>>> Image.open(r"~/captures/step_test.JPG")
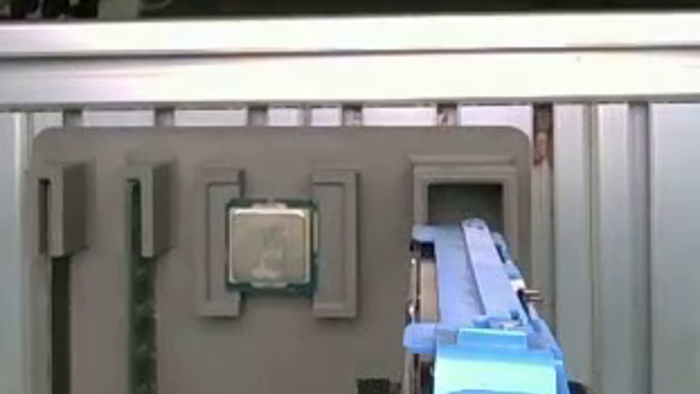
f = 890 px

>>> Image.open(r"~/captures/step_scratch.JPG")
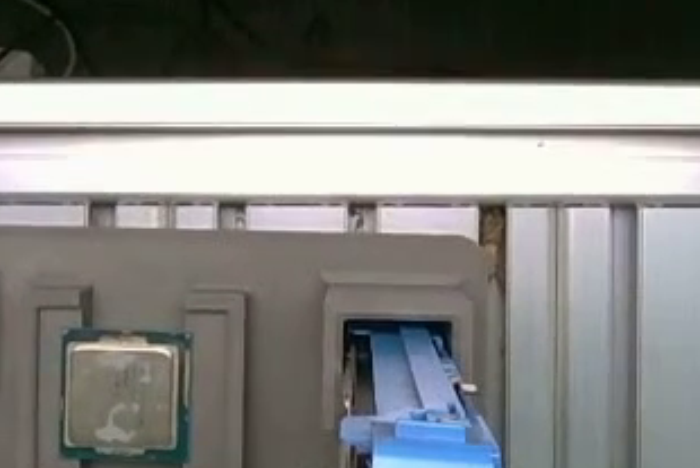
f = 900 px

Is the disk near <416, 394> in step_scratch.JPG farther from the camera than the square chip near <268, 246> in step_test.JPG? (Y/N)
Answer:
N
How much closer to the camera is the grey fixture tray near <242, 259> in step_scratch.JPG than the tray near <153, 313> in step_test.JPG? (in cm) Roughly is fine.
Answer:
9 cm
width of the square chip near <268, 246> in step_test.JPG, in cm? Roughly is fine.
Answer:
4 cm
